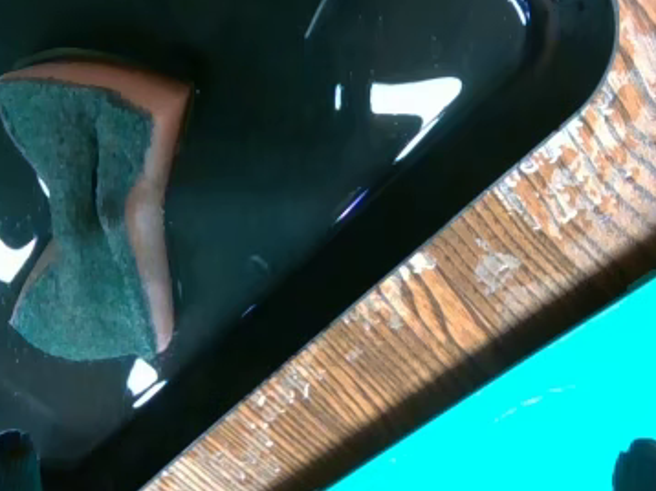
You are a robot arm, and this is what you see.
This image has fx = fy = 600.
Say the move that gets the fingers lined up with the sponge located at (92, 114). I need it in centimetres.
You point straight at the sponge after moving 6.4 cm left and 3.6 cm up.
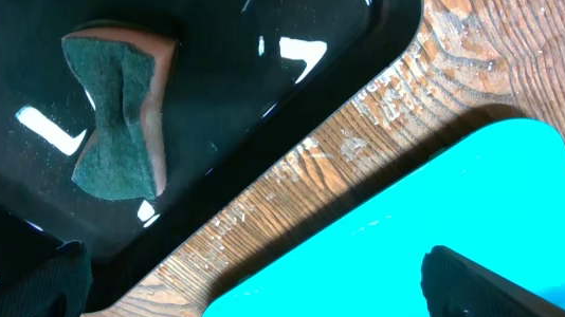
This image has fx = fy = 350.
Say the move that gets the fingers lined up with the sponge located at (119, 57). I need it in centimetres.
You point straight at the sponge after moving 6.4 cm left and 3.6 cm up.
